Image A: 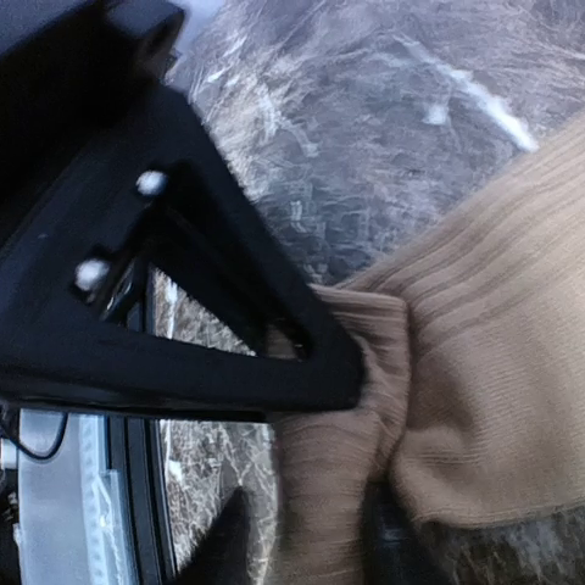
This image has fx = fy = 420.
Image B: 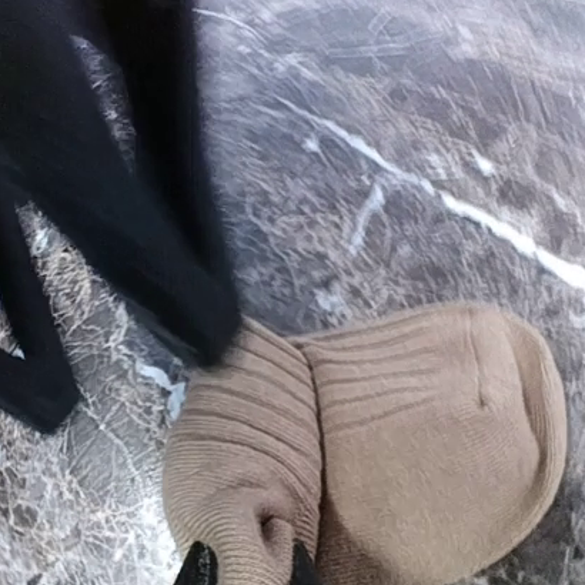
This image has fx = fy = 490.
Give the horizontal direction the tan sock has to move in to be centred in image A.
left
